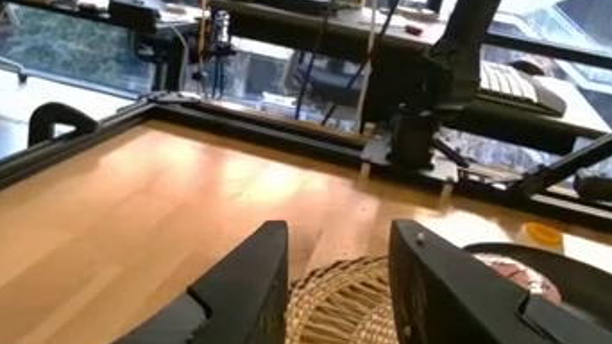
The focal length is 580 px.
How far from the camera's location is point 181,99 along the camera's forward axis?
2.892 feet

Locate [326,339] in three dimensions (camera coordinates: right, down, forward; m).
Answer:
(0.014, 0.116, 0.408)

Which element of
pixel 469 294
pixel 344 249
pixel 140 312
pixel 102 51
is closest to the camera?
pixel 469 294

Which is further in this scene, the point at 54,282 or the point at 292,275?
the point at 292,275

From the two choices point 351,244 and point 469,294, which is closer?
point 469,294

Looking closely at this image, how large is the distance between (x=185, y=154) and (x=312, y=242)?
23.6 cm

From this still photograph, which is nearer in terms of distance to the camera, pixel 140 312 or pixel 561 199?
pixel 140 312

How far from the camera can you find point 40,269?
0.428 metres

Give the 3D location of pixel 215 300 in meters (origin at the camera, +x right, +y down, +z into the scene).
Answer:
(-0.011, 0.016, 0.072)

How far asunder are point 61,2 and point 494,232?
178.0 centimetres

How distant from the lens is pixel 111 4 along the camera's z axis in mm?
2018

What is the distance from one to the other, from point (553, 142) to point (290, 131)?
0.501m

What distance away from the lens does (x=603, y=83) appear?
3094 millimetres

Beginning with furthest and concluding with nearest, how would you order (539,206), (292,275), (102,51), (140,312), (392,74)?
(102,51), (392,74), (539,206), (292,275), (140,312)

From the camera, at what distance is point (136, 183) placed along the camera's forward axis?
23.77 inches

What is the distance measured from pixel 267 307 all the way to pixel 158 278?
397 mm

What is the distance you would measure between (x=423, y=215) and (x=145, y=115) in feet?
1.312

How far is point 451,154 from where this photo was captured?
811mm

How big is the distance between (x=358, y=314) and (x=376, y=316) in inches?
0.54

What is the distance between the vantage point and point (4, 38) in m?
3.433

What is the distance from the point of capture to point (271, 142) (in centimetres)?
79.8

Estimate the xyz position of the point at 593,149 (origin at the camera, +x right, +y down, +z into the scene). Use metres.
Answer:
(0.362, -0.029, 0.739)

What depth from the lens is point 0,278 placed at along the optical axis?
40.7cm
